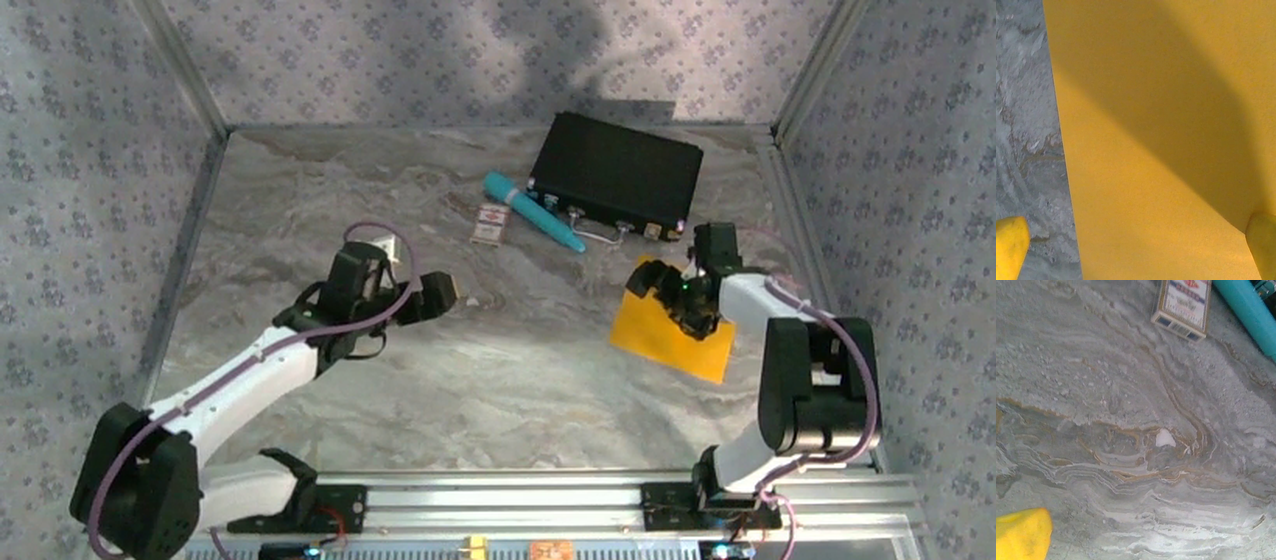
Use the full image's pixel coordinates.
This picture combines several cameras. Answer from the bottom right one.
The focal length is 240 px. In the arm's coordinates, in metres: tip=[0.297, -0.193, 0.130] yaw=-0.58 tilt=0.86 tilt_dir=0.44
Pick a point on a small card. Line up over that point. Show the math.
Small card: pixel (1182, 306)
Where the gripper would land: (1095, 506)
Gap right in the image ~ 0.068 m
Gap up in the image ~ 0.197 m
Image right, in the arm's axes = (cos(yaw), sin(yaw)) = (cos(-0.58), sin(-0.58)) = (0.836, -0.548)
Image up, in the arm's axes = (-sin(yaw), cos(yaw)) = (0.548, 0.836)
Move = gap right * image right + gap up * image up = 0.068 * (0.836, -0.548) + 0.197 * (0.548, 0.836) = (0.165, 0.127) m
New position = tip + move = (0.297, -0.193) + (0.165, 0.127) = (0.462, -0.066) m
Length of the move = sqrt(0.165**2 + 0.127**2) = 0.208 m
Lined up to begin with (within 0.02 m)? 0.208 >= 0.02, so no
